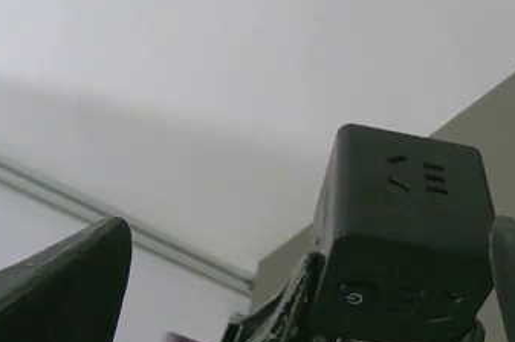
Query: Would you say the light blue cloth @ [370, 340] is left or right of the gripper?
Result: Not in frame
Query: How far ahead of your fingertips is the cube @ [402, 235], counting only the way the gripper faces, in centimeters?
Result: 2
